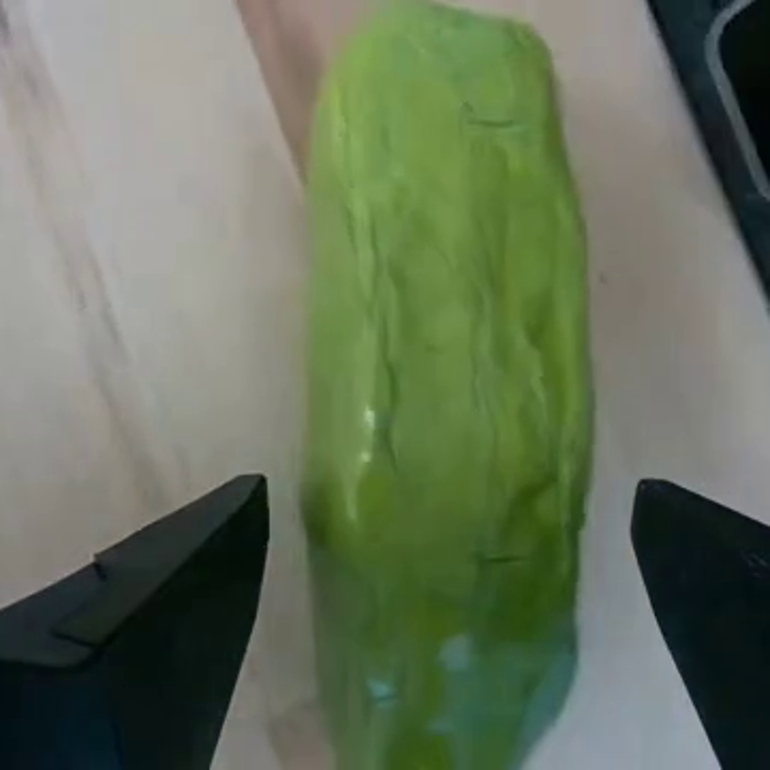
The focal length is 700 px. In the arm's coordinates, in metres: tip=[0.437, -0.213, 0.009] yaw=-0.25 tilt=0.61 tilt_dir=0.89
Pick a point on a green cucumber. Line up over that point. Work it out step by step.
Green cucumber: pixel (452, 364)
Where the gripper would land: (466, 513)
Error right in the picture ≈ -0.010 m
Error up in the picture ≈ 0.018 m
Picture right, in the arm's axes = (cos(yaw), sin(yaw)) = (cos(-0.25), sin(-0.25)) = (0.969, -0.247)
Picture up, in the arm's axes = (-sin(yaw), cos(yaw)) = (0.247, 0.969)
Move = error right · picture right + error up · picture up = -0.010 · (0.969, -0.247) + 0.018 · (0.247, 0.969) = (-0.005, 0.020) m
New position = tip + move = (0.437, -0.213) + (-0.005, 0.020) = (0.432, -0.193) m
Distance to move = √((-0.005)² + 0.020²) = 0.021 m
Lined up before the move (within 0.02 m)? 0.021 ≥ 0.02, so no
